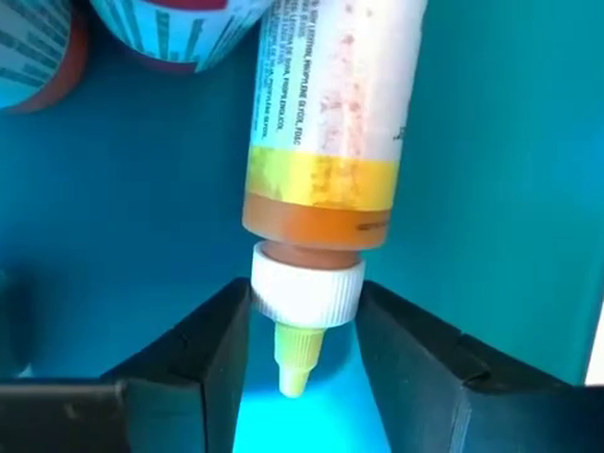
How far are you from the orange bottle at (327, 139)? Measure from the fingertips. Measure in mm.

About 48 millimetres straight-line.

